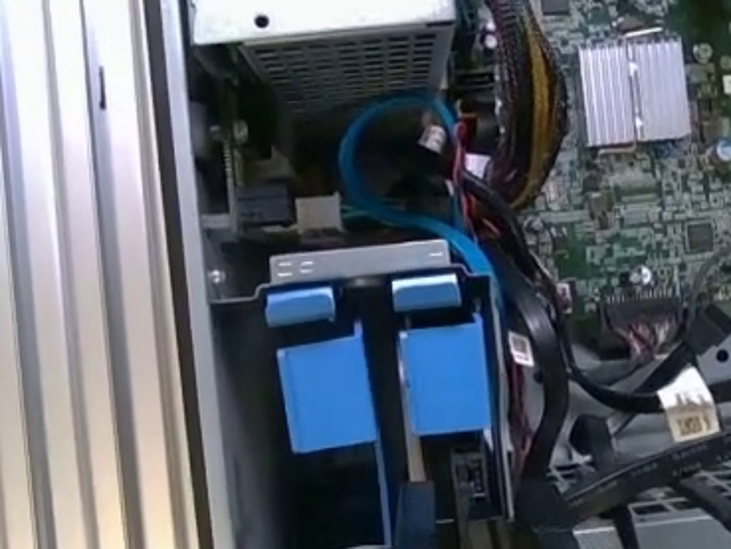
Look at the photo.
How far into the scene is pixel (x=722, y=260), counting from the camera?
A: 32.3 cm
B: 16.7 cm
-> A
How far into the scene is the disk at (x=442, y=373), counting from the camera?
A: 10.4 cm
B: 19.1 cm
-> B
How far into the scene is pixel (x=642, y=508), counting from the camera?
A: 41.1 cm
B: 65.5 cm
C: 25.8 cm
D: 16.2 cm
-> C
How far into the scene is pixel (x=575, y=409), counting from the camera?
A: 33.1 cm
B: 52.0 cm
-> A
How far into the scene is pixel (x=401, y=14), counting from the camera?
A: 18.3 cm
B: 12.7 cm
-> A
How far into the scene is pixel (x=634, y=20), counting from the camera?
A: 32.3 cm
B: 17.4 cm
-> A
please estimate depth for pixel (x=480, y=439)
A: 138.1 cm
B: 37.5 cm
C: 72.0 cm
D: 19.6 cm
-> D
